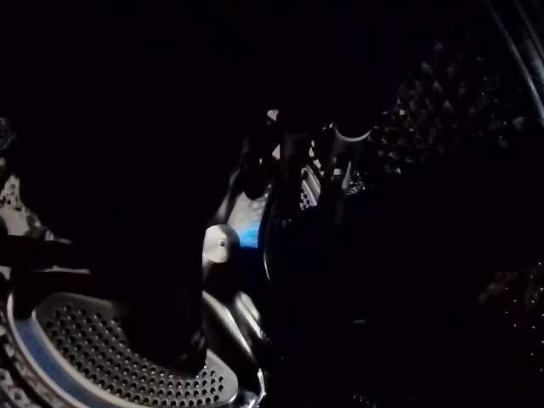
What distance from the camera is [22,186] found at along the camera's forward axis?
2.12 inches

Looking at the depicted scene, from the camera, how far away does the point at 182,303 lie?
0.212 feet

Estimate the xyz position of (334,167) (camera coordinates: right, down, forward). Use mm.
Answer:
(27, -17, 98)

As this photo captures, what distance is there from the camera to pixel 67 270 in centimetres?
6.6

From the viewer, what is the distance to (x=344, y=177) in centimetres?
10.8

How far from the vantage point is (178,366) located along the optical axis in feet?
0.235

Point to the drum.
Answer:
(110, 357)

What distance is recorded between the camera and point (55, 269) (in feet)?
0.222

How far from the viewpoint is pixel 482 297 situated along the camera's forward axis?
0.089 m

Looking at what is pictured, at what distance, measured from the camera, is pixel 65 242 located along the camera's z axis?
0.067 m
